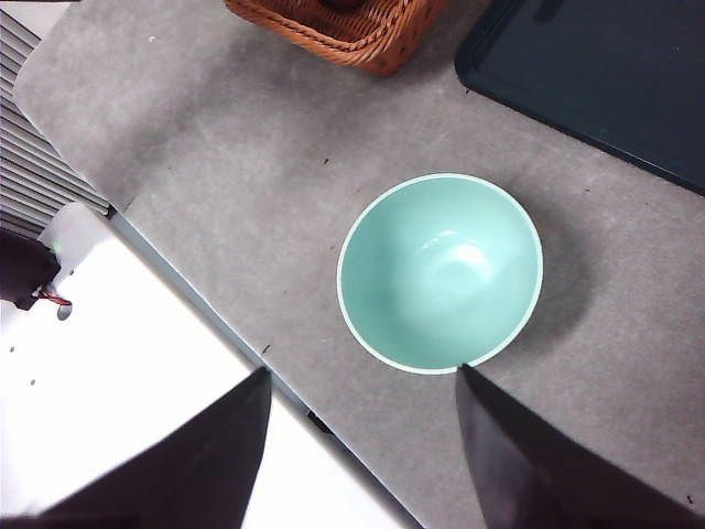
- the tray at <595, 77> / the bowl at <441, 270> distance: 16.6 centimeters.
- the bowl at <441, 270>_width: 11.4 centimeters.
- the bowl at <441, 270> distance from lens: 33.6 centimeters.
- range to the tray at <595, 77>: 33.6 centimeters.
